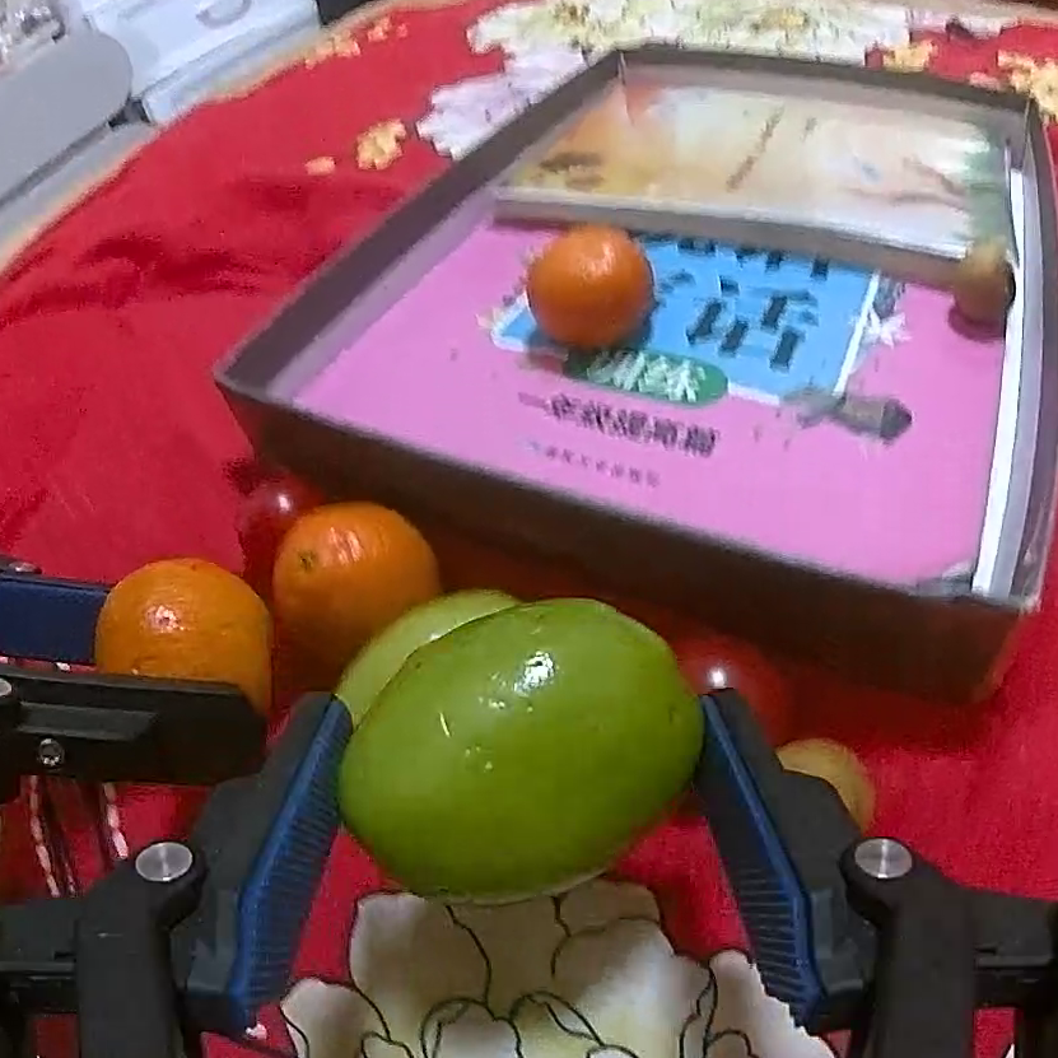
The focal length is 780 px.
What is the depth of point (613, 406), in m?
0.223
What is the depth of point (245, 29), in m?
1.278
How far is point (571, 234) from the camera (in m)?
0.235
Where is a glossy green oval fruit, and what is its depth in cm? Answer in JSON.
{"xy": [521, 767], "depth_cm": 9.6}
